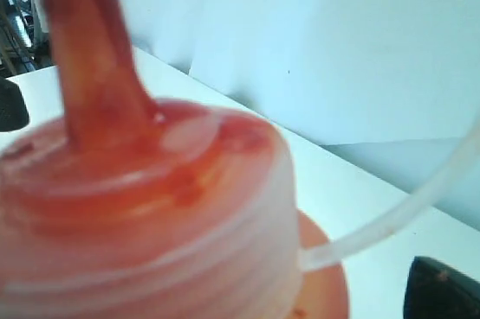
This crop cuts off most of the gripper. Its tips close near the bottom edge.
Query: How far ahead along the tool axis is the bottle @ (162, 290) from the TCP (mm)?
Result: 136mm.
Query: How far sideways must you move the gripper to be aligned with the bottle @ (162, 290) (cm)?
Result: Left: 4.2cm.
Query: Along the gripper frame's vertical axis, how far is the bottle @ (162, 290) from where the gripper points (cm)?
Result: Down: 8.3cm.
